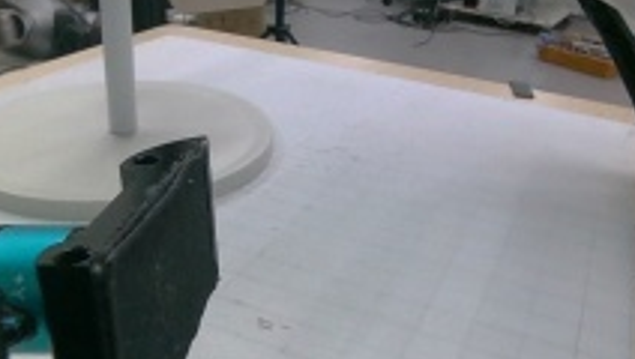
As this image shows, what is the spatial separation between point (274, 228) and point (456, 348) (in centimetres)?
13.2

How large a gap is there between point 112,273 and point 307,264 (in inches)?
11.15

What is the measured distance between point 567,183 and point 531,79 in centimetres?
235.7

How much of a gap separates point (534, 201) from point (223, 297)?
214 mm

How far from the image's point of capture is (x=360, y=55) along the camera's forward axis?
111.42 inches

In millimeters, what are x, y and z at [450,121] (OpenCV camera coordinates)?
(113, -49, 538)

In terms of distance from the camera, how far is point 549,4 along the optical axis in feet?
11.603

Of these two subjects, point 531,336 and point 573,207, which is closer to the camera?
point 531,336

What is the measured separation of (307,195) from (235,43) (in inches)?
13.71

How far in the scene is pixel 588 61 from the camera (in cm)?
276.0

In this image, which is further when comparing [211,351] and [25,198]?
[25,198]

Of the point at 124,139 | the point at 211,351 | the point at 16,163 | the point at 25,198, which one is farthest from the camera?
the point at 124,139

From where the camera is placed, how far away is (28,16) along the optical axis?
2.375 meters

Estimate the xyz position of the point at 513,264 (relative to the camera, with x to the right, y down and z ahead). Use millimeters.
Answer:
(109, 47, 354)

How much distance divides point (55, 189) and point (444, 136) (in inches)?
11.08

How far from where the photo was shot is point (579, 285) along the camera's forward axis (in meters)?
0.337

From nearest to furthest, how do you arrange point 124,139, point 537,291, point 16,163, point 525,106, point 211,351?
point 211,351 < point 537,291 < point 16,163 < point 124,139 < point 525,106

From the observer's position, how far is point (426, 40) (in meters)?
3.086

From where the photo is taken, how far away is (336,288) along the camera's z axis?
0.330 metres

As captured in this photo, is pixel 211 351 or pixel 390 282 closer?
pixel 211 351

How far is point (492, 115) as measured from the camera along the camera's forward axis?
55.2 centimetres

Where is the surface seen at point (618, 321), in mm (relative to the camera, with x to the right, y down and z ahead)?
(149, 70, 313)

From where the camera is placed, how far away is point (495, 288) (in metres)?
0.333
